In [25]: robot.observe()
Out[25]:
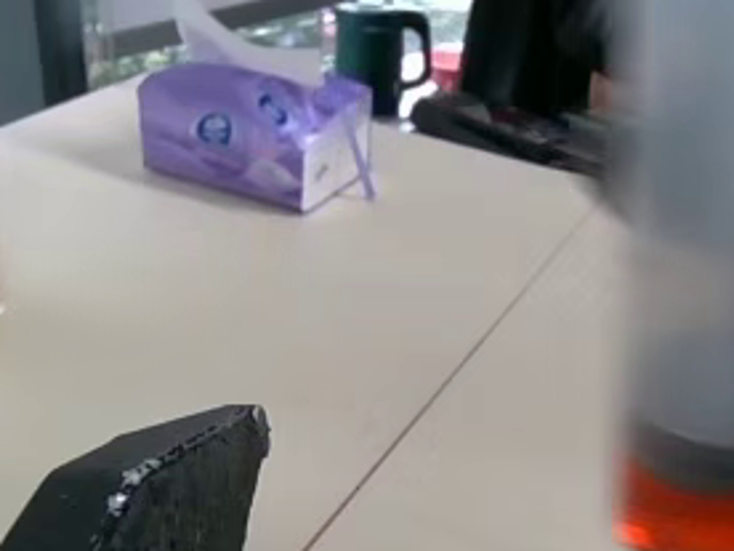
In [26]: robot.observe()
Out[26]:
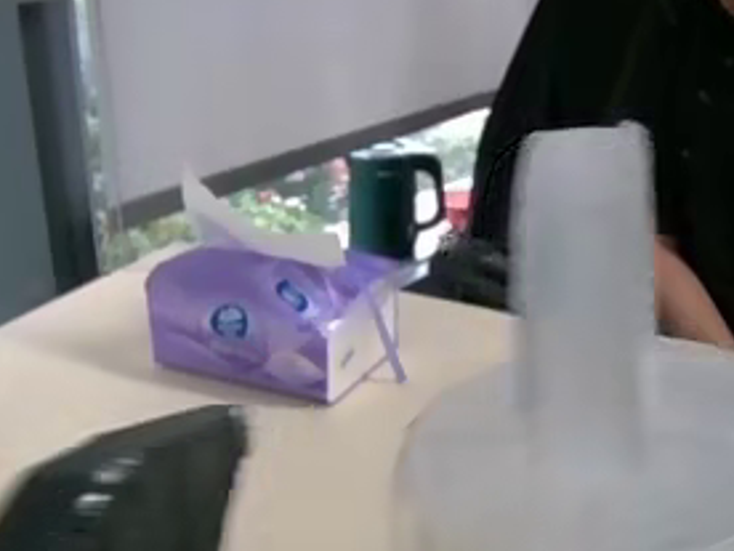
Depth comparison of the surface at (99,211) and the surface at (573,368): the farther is the surface at (99,211).
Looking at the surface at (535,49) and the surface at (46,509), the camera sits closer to the surface at (46,509).
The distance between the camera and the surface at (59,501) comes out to 8 cm.
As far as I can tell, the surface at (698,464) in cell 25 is 19 cm from the camera.
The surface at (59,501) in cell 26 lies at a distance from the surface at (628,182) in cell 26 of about 6 cm.
